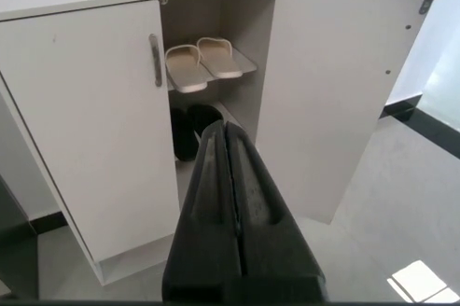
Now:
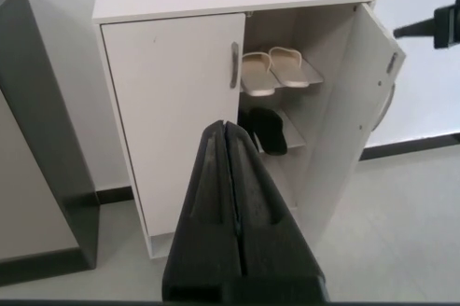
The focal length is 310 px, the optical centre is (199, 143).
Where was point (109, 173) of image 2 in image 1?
[39, 199]
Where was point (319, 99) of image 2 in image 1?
[255, 87]
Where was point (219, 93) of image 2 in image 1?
[145, 94]
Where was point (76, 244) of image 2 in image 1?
[6, 290]
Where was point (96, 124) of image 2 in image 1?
[14, 146]
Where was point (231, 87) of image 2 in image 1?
[157, 85]
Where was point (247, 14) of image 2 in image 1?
[162, 1]
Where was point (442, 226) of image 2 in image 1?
[385, 195]
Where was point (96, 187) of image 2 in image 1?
[29, 217]
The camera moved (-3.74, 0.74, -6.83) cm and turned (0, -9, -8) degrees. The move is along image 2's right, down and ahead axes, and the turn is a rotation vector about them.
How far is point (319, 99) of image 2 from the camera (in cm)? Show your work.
Match in image 1: (255, 87)
Lens distortion: small
Corrected for the turn = (255, 87) rotated by (0, 9, 8) degrees = (315, 97)
Disparity in x = 315 - 319 = -4 px, too small to triangulate
Depth ≈ 78.6 cm
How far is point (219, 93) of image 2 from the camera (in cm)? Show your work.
Match in image 1: (145, 94)
Lens distortion: small
Corrected for the turn = (145, 94) rotated by (0, 9, 8) degrees = (201, 91)
Disparity in x = 201 - 219 = -18 px
Pixels from centre = 201 - 199 = 2 px
Depth = (focal length * move right - pixels from centre * move ahead) / disparity = (310 * (-3.74) - 2 * (-6.83)) / (-18) = (-1159.4 - (-13.66)) / (-18) = -1145.74 / (-18) = 63.7 cm
